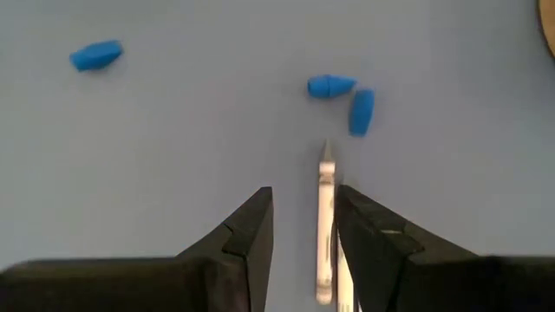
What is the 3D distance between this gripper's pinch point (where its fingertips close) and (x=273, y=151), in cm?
5.5

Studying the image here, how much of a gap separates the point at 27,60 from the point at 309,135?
16.9cm

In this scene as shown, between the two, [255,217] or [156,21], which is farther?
[156,21]

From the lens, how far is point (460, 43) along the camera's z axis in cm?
14.9

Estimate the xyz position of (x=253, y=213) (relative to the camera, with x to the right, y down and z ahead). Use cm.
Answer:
(-0.7, 1.6, 7.9)

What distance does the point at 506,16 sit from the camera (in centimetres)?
14.7

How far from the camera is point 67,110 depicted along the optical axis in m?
0.162

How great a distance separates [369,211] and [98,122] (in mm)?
158

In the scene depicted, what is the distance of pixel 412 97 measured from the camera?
0.153m

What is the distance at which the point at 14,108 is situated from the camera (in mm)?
164

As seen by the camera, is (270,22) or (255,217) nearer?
(255,217)

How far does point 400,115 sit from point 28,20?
21.8cm

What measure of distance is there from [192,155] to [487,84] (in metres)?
0.166

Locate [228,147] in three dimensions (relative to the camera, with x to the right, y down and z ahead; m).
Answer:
(-0.028, -0.004, 0.159)

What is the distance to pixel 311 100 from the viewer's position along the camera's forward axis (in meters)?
0.155

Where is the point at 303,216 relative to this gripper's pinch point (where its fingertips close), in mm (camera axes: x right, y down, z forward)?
(3, 16, 50)

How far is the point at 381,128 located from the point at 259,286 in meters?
0.111

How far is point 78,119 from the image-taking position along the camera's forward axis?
0.533 feet

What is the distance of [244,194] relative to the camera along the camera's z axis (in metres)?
0.160

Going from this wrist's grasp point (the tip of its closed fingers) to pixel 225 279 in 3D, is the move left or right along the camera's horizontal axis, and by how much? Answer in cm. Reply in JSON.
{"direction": "left", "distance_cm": 1.9}

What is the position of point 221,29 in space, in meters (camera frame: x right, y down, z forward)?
(-0.032, -0.070, 0.155)

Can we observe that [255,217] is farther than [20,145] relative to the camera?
No

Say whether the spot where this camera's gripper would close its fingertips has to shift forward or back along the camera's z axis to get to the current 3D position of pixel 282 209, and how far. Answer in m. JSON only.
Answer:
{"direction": "forward", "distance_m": 0.051}

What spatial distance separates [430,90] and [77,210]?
214 mm

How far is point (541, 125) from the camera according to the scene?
0.150 m
